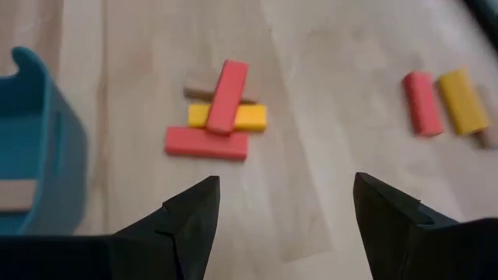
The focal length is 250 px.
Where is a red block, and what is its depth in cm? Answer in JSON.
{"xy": [189, 141], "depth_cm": 22.8}
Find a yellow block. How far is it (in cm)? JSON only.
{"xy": [465, 109], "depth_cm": 27.4}
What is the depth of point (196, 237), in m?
0.075
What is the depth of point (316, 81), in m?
0.287
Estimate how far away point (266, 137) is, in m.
0.254
